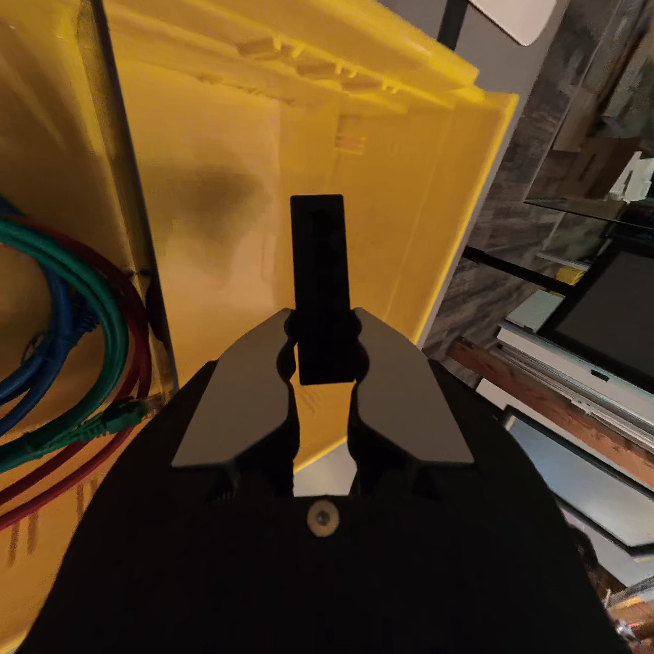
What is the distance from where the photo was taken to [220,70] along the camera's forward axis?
0.378ft

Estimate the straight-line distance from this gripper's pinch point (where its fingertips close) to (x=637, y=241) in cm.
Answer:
75.2

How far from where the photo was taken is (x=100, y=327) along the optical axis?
15.9 centimetres

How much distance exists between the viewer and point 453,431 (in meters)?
0.070

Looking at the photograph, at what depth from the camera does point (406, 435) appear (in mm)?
69

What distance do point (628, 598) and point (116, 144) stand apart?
658.5 cm

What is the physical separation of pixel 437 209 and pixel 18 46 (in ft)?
0.590

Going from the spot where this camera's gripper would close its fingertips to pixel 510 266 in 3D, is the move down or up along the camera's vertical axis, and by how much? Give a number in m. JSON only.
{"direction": "up", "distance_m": 0.146}

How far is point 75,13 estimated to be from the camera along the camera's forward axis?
89 millimetres

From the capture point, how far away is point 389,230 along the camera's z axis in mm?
175

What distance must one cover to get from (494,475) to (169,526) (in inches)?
2.63

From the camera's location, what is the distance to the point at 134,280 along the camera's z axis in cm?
15.1

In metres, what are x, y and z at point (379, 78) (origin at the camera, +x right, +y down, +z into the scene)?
(0.020, -0.092, 0.102)

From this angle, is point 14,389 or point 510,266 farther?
point 510,266

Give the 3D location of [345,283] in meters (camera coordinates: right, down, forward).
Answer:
(0.009, -0.020, 0.125)

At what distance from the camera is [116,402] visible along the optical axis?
151mm

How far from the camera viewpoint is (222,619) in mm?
39

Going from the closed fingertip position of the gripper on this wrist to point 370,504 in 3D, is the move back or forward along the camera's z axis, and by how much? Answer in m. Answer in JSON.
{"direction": "back", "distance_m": 0.093}

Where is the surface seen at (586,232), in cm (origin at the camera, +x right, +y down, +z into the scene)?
(357.5, -130.4, 378.6)

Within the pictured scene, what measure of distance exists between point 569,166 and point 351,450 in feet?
11.155

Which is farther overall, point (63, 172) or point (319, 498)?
point (63, 172)

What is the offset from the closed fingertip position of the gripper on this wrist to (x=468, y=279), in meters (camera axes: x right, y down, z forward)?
(1.187, -0.393, 2.147)

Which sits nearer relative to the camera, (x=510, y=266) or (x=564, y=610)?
(x=564, y=610)

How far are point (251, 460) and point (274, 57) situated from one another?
0.123 meters

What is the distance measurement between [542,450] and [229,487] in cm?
71.1

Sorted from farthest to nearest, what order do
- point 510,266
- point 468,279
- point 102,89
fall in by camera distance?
point 468,279
point 510,266
point 102,89

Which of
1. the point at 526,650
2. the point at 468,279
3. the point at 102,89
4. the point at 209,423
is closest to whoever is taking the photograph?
the point at 526,650
